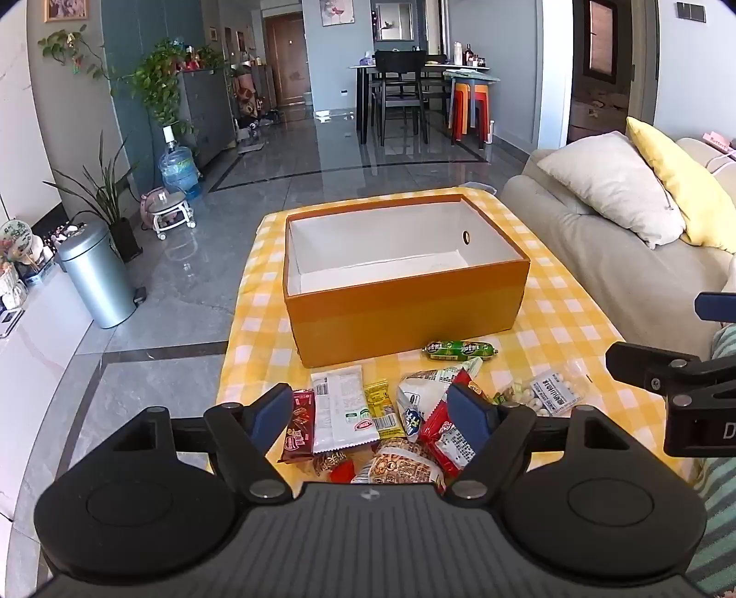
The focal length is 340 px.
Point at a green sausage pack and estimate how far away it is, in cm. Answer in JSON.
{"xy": [460, 349], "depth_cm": 39.8}
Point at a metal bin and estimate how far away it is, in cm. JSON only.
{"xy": [99, 276], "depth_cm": 98.8}
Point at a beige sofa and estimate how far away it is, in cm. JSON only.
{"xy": [621, 257], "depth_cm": 58.7}
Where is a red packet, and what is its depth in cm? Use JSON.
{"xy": [448, 437], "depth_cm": 27.1}
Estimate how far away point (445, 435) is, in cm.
27.2
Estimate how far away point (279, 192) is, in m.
1.977
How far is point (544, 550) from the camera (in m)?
0.039
